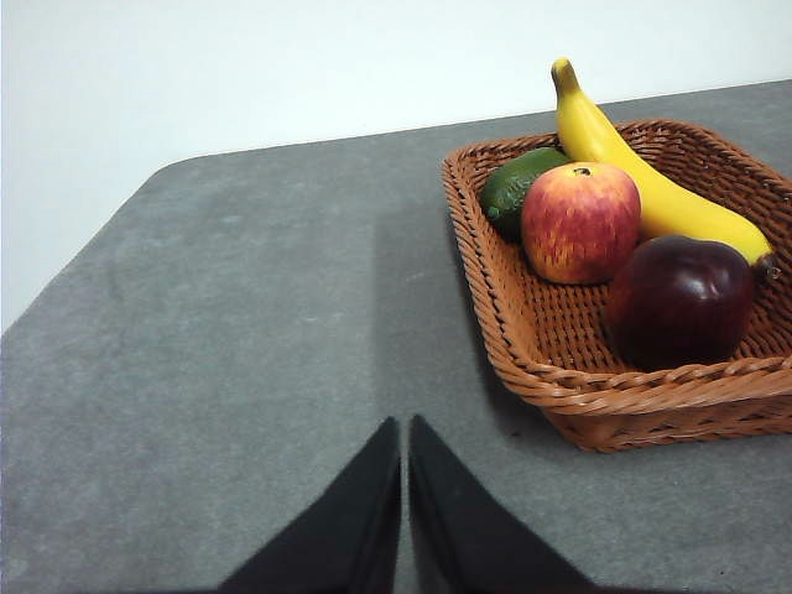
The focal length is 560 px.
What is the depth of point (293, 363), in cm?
33.5
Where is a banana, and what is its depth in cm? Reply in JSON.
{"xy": [672, 210], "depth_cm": 34.0}
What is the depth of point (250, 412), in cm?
30.3
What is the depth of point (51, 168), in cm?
70.2
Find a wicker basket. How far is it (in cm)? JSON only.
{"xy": [548, 352], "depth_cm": 30.1}
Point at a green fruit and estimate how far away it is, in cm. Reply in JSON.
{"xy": [504, 191], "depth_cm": 38.0}
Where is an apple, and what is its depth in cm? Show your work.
Pixel: (582, 207)
Edges: (581, 162), (581, 284)
Size in the image = 284 - 162 = 122 px
True size ≈ 7.2 cm
Distance = focal length * true size / size in the image = 560 * 7.2 / 122 = 33.0 cm
